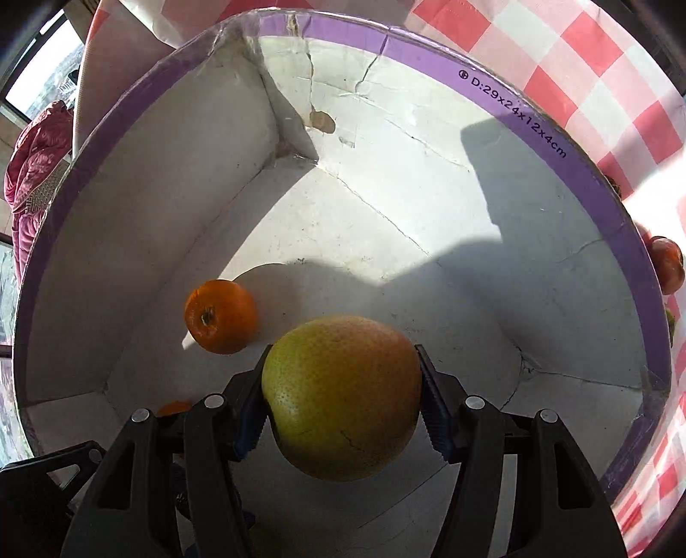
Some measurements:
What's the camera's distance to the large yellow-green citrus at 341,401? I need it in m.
0.066 metres
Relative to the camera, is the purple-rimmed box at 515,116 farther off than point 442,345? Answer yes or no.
no
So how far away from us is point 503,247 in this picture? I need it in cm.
10.2 centimetres
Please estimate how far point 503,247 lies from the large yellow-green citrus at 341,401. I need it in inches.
3.7 inches
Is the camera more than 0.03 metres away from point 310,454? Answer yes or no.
yes
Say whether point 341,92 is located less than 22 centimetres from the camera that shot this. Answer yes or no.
yes
